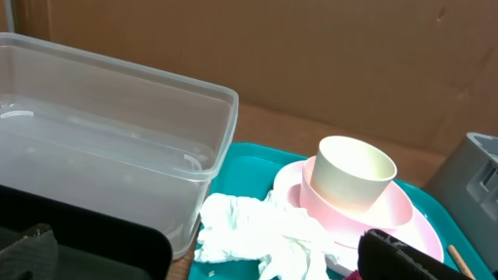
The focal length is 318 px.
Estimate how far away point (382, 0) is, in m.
0.499
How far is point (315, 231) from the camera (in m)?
0.294
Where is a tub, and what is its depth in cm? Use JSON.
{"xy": [73, 119], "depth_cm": 44.7}
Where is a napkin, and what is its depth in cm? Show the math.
Location: (267, 240)
Edges: (197, 240), (325, 259)
Apparent size = sqrt((325 - 197)^2 + (259 - 240)^2) = 129 px
Physical size ≈ 11.2 cm
Distance = focal length * physical size / apparent size = 318 * 11.2 / 129 = 27.6 cm
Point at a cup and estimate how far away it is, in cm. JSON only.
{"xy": [350, 173], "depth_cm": 29.0}
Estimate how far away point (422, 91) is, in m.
0.551
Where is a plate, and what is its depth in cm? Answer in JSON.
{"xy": [424, 233], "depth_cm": 35.6}
